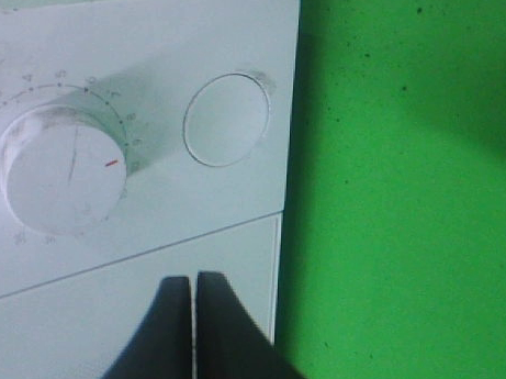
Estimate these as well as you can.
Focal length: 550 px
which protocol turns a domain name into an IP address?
DNS
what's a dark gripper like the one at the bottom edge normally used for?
grasping and moving objects
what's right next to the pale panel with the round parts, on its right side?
A plain green surface is next to the panel.
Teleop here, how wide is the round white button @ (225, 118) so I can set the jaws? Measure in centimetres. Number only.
3.4
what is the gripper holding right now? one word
nothing
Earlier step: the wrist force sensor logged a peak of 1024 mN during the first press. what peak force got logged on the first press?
1024 mN
